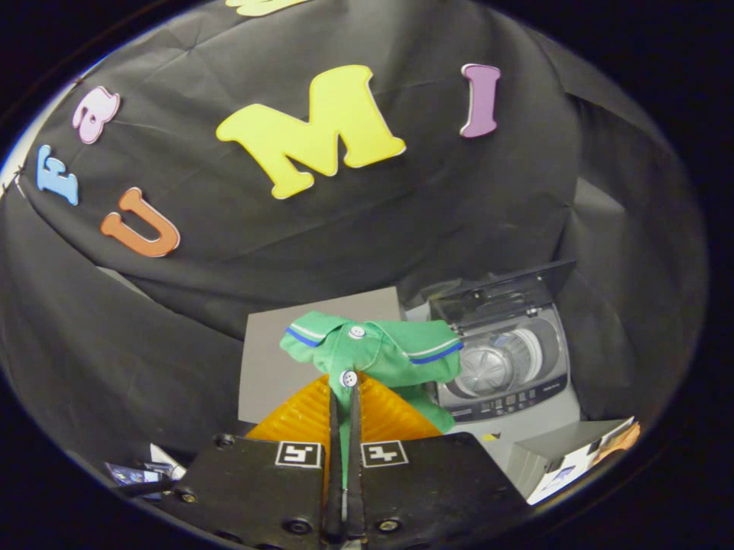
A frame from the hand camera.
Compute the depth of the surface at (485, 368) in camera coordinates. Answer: about 570 mm
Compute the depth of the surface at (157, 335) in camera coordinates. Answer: about 754 mm
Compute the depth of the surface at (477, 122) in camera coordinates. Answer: about 497 mm
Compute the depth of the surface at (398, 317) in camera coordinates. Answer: about 480 mm
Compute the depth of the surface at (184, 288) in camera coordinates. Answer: about 884 mm
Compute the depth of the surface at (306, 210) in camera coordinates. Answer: about 693 mm
